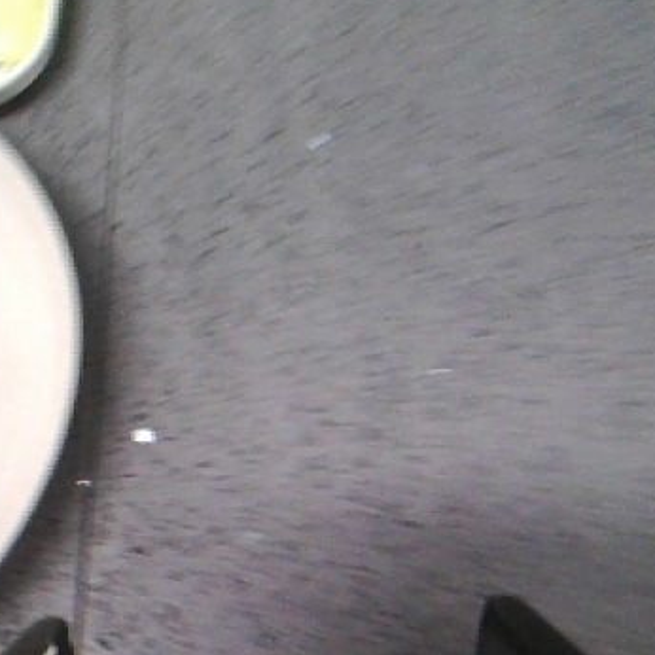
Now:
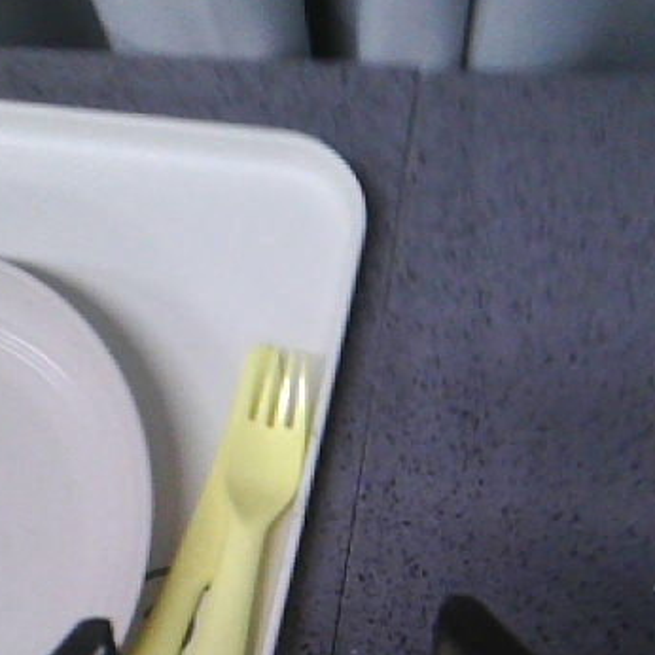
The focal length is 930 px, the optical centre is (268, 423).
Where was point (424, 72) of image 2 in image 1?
out of view
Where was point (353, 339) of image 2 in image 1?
out of view
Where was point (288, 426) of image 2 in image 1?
out of view
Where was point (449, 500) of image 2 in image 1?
out of view
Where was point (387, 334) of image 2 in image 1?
out of view
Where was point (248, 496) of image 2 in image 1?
out of view
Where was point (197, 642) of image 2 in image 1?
out of view
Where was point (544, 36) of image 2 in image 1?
out of view
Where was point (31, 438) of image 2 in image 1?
out of view
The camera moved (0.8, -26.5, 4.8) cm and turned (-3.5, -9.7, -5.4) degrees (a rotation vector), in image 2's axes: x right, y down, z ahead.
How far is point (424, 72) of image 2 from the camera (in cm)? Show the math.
In image 1: out of view, so can't triangulate
Estimated depth ≈ 32.8 cm
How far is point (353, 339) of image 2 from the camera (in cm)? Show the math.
In image 1: out of view, so can't triangulate
Estimated depth ≈ 30.0 cm
